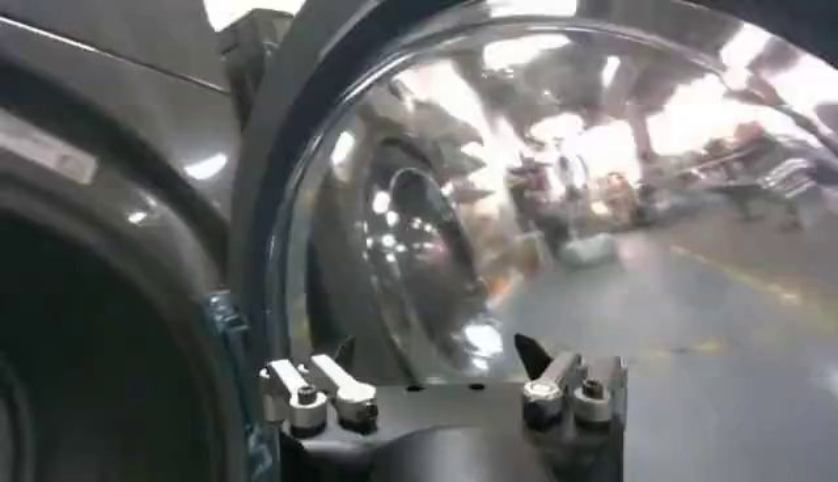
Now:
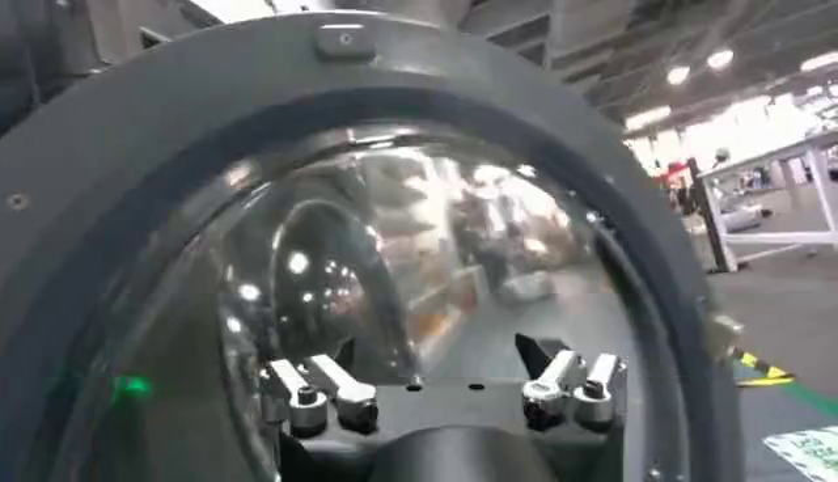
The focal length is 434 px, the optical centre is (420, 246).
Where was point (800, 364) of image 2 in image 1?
out of view
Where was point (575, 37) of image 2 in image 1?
out of view
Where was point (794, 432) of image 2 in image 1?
out of view
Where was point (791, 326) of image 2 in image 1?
out of view
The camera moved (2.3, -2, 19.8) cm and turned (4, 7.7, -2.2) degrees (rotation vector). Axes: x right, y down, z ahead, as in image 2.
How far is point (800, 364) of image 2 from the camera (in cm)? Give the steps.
Same point in image 1: out of view, so can't triangulate
Depth by eye ≈ 155.9 cm
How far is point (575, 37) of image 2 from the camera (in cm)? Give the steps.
Same point in image 1: out of view, so can't triangulate
Depth by eye ≈ 659.7 cm
